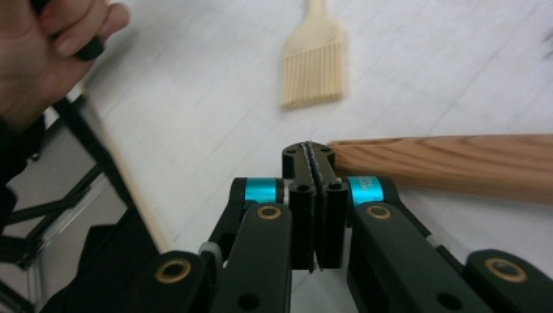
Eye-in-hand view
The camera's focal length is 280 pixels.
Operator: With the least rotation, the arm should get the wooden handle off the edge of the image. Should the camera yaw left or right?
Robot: left
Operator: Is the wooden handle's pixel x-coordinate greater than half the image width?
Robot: yes
